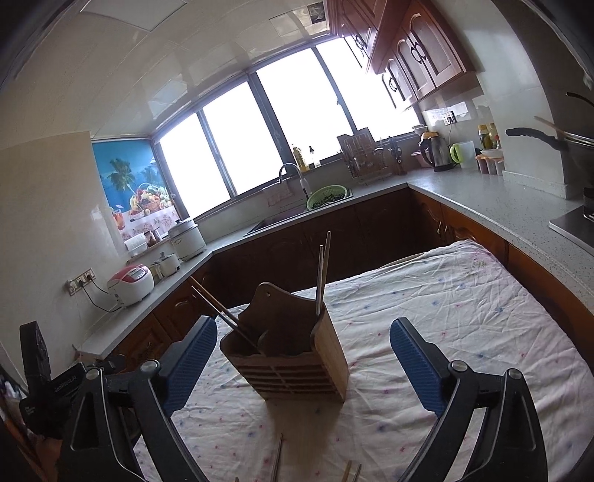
Let me know the depth of pixel (174, 154). Measure in cm. Roughly is fine. -> 215 cm
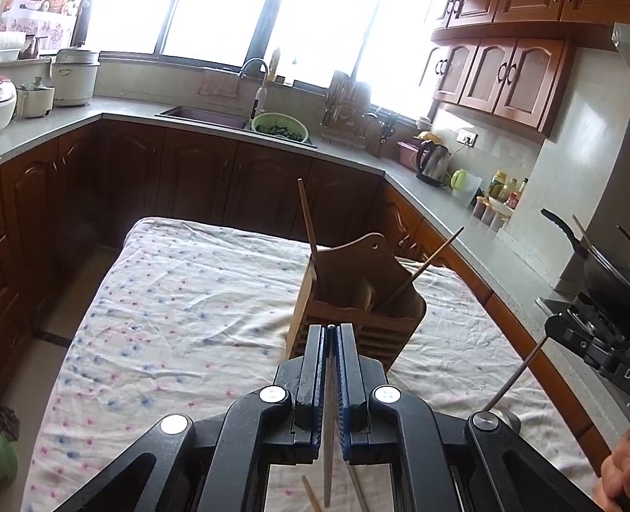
Let me know the depth of pixel (561, 76). Measure in cm. Roughly is fine. -> 78 cm
